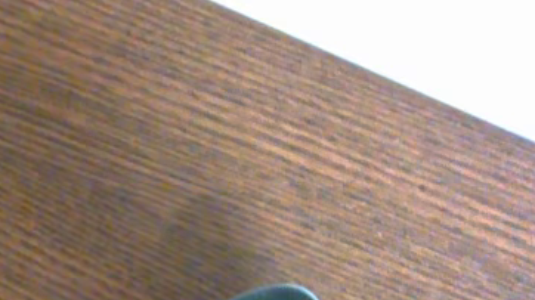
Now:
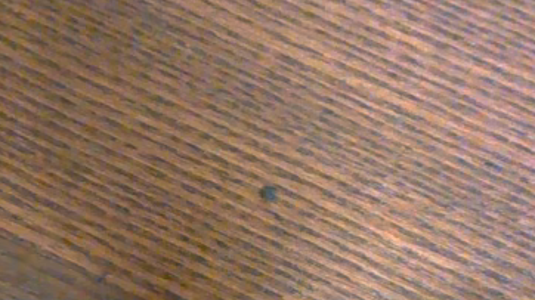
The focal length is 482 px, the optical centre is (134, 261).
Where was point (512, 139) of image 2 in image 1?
out of view
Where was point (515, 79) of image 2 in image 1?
out of view
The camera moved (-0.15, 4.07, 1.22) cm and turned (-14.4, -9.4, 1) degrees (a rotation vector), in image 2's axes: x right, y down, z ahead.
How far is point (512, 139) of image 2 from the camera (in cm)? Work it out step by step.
Match in image 1: out of view, so can't triangulate
Depth by eye: about 8.8 cm
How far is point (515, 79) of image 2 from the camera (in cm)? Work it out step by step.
Match in image 1: out of view, so can't triangulate
Depth by eye: about 8.7 cm
